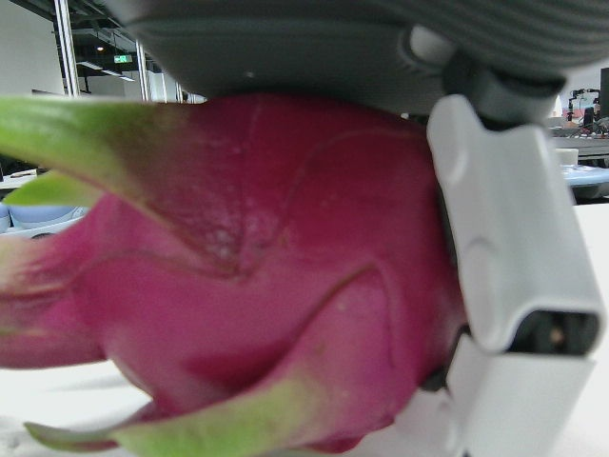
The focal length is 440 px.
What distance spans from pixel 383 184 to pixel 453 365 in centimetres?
3.7

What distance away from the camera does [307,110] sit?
90mm

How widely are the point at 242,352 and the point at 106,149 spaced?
47 millimetres

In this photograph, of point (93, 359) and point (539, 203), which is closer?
point (539, 203)

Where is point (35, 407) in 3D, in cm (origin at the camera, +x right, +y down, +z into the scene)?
(-10.8, 7.2, 17.5)

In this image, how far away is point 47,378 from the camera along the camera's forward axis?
194 mm

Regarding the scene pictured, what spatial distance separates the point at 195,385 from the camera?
92mm

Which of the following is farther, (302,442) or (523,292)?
(302,442)

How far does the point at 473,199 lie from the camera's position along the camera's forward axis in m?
0.07

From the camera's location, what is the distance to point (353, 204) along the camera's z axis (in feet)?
0.28

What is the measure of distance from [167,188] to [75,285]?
0.097 feet

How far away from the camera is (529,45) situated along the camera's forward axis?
65 mm

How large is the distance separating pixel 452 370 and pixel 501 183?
0.04 meters

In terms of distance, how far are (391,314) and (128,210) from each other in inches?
2.20

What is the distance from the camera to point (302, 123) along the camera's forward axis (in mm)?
89

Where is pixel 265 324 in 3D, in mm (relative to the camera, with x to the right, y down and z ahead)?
(-8, 19, 87)

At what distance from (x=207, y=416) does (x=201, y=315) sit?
0.02m

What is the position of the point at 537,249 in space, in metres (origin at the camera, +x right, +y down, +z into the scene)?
(0.037, 0.004, 0.070)

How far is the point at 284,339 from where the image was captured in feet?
0.29

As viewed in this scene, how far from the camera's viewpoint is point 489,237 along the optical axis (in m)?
0.07
